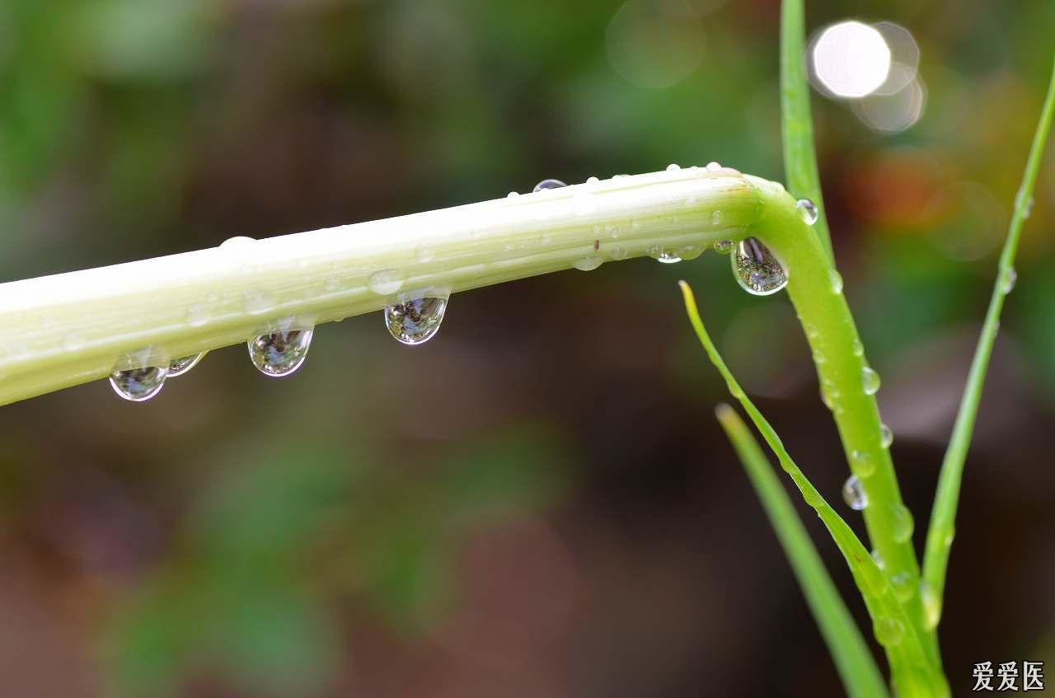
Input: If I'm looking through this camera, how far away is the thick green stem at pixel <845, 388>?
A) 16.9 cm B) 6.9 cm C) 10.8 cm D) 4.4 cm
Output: B) 6.9 cm
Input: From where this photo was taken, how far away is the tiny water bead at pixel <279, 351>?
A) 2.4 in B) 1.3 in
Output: A) 2.4 in
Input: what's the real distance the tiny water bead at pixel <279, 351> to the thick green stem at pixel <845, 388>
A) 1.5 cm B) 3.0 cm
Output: B) 3.0 cm
